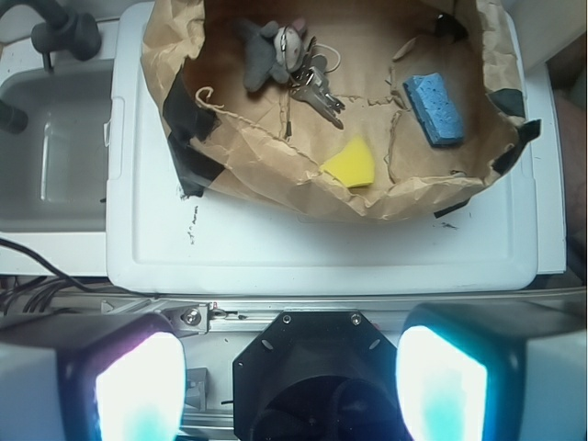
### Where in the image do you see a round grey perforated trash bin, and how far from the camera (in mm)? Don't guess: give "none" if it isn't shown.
none

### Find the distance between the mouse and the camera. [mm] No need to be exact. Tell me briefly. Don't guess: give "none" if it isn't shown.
It's roughly 254 millimetres from the lens.

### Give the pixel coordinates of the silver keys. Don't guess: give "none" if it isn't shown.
(318,89)

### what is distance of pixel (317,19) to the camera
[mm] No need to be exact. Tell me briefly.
Maybe 283 millimetres.

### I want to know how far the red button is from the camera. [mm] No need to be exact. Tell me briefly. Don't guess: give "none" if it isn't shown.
none

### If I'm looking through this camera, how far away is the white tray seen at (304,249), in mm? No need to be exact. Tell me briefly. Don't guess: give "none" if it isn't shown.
Looks like 282 millimetres.

